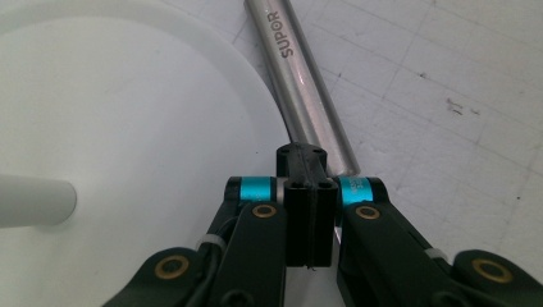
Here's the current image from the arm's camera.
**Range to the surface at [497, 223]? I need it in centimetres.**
11.9 centimetres.

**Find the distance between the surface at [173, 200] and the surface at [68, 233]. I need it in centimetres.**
4.5 centimetres.

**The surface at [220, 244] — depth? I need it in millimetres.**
64 millimetres.

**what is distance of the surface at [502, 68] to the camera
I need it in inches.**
5.3 inches.

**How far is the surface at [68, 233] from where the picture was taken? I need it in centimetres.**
11.5 centimetres.

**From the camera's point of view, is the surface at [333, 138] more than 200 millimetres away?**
No.

